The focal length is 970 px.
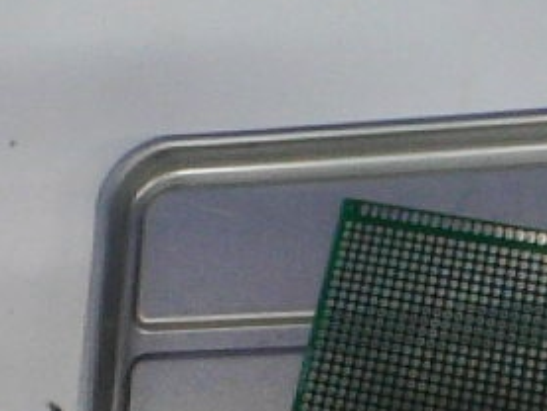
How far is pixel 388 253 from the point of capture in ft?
0.770

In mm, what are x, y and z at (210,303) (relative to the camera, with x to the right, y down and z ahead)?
(-15, 24, 239)

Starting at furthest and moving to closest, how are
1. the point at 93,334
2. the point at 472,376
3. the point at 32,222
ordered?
the point at 32,222 > the point at 93,334 > the point at 472,376

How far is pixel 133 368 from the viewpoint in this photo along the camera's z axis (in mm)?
236

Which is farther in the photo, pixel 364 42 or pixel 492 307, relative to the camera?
pixel 364 42

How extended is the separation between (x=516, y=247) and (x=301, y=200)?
55 mm

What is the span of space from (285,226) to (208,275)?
0.89 inches

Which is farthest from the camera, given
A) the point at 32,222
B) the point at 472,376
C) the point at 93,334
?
the point at 32,222

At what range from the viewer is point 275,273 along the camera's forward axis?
0.784ft

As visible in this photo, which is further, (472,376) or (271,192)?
(271,192)

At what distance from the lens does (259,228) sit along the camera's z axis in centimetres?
24.5

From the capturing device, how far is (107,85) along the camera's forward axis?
0.274 m

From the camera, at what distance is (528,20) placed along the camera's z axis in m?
0.257

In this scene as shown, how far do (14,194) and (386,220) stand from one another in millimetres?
100

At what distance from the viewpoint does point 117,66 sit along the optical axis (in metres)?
0.276

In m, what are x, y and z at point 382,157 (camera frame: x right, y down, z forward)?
(0.028, -0.012, 0.246)

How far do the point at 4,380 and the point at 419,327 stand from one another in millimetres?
103

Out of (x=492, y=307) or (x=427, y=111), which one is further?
(x=427, y=111)

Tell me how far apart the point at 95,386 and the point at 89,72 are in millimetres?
91

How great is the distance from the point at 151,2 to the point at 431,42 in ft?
0.268

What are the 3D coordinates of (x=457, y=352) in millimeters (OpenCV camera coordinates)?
(43, 34, 223)

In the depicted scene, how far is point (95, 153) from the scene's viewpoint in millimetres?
266

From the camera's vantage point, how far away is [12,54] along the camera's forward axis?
284 millimetres
